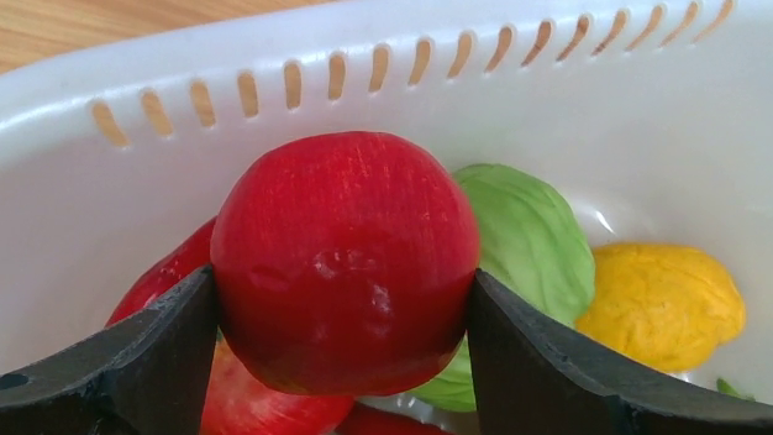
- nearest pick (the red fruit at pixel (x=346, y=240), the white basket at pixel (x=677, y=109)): red fruit
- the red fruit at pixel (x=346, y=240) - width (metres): 0.065
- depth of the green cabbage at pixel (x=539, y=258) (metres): 0.182
